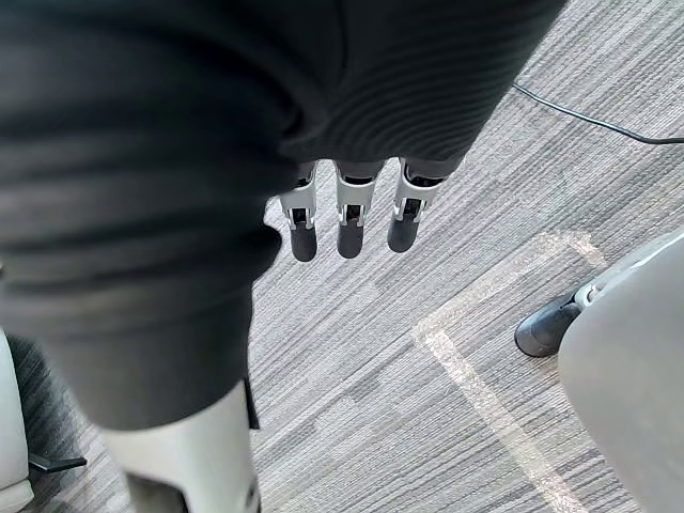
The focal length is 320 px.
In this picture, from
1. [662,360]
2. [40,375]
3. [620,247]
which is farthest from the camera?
[40,375]

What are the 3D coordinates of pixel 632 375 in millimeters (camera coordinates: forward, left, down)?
(158, -147, 51)

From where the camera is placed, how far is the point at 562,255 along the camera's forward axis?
0.501 metres

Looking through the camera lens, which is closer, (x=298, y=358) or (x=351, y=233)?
(x=351, y=233)

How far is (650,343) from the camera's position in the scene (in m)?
0.149

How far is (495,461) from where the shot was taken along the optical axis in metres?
0.532

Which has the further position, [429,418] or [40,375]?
[40,375]

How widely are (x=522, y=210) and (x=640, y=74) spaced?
0.248 m

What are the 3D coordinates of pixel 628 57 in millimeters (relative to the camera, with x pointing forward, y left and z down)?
(471, -441, -320)

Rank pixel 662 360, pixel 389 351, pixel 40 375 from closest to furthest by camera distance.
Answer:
pixel 662 360 → pixel 389 351 → pixel 40 375

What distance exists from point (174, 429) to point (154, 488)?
0.053 ft

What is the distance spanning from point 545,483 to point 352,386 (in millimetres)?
342

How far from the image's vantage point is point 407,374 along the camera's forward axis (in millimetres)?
602

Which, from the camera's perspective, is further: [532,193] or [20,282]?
[532,193]

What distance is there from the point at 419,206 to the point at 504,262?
457mm

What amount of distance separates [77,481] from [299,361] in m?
0.954

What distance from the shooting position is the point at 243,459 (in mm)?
77

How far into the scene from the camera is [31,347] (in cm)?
117.1

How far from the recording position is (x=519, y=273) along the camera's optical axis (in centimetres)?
52.5

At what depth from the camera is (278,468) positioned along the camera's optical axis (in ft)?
2.380

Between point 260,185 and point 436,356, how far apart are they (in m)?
0.585

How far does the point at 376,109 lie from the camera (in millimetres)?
62

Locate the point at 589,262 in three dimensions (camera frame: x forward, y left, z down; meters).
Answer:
(0.487, -0.385, -0.013)
